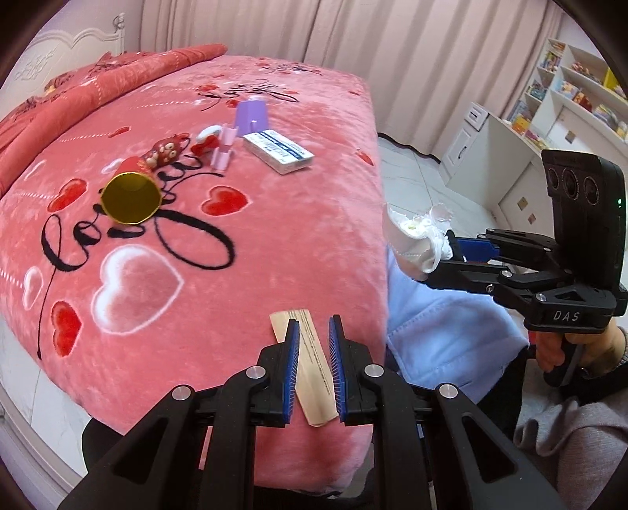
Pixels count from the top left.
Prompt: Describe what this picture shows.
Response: A gripper reaches over a bed with several small items on it, while a hand at the right operates another black gripper holding something white.

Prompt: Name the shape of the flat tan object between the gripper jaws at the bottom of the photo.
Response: A long, thin rectangle

Prompt: how much further back is the white-and-blue box located at (279,151) compared to the pink bedspread located at (236,243)
Report lengths in m.
Response: Looks like 0.080 m.

Prompt: The purple cup located at (253,116) or the slim tan carton located at (310,377): which one is farther away from the camera?
Response: It would be the purple cup.

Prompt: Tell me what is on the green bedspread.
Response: The bedspread is pink, not green; it holds several small items, including a purple cup and a white-and-blue box.

